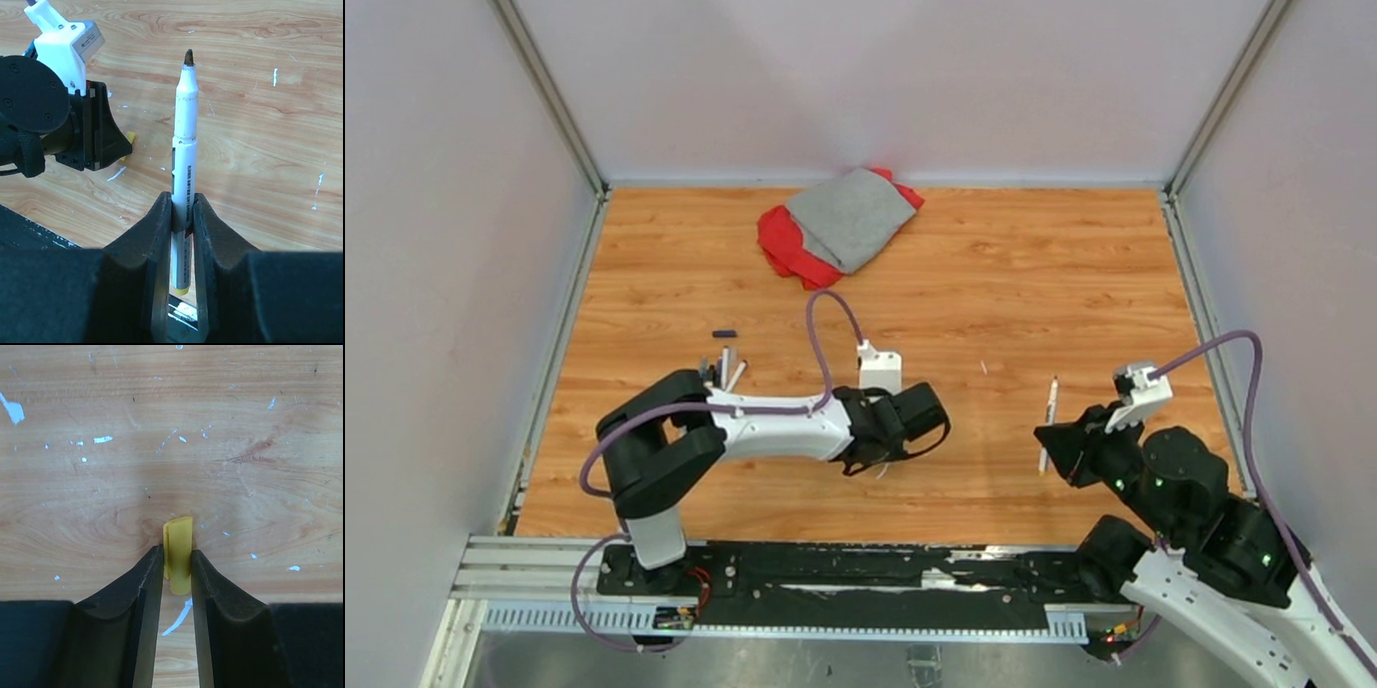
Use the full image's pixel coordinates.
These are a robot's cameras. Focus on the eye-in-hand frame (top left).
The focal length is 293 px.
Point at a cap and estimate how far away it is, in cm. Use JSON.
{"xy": [130, 139], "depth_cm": 42.0}
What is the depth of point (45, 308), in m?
0.03
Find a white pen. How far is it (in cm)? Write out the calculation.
Position in the image: (184, 125)
Edge pixels: (171, 170), (196, 171)
Size in pixels = sqrt((196 - 171)^2 + (171 - 170)^2) = 25 px
Physical size ≈ 1.0 cm
Depth = focal length * physical size / size in pixels = 293 * 1.0 / 25 = 11.7 cm
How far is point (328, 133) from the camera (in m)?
0.33
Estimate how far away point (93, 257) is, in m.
0.03
